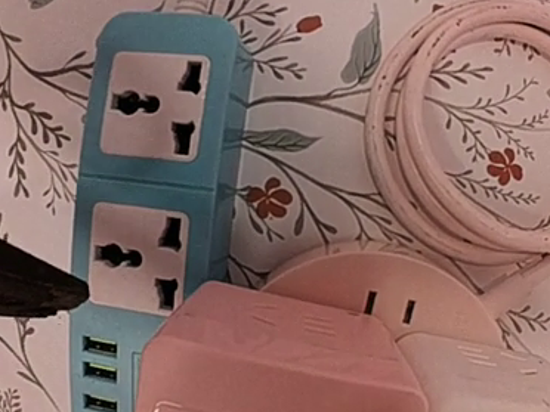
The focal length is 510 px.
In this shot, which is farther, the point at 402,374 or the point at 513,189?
the point at 513,189

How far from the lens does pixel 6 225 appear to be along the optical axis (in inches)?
7.73

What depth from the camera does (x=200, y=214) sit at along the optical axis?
0.510ft

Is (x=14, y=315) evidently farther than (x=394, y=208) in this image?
No

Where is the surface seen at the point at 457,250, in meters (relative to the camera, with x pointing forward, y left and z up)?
(0.171, -0.065, -0.016)

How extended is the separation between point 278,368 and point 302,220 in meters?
0.09

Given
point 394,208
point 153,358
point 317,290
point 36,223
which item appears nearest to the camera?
point 153,358

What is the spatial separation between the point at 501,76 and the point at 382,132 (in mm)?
53

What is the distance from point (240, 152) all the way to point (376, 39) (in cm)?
6.5

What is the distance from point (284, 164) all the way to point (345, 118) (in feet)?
0.09

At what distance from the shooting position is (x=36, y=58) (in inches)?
7.60

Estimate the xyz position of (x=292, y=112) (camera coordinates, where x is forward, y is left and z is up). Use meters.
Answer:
(0.182, -0.006, 0.034)

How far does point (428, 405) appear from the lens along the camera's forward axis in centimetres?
9.1

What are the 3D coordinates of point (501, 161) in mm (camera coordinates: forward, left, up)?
(174, -84, 17)

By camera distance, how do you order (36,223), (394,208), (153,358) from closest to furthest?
(153,358), (394,208), (36,223)

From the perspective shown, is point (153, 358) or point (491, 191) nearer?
point (153, 358)

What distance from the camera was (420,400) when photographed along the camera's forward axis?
90 millimetres

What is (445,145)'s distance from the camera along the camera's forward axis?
17.6 cm

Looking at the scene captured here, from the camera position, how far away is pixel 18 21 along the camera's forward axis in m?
0.19

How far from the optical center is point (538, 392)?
0.336 feet

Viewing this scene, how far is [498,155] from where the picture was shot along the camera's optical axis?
0.17 metres

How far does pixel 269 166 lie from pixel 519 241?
3.64 inches

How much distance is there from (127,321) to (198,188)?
0.05 meters
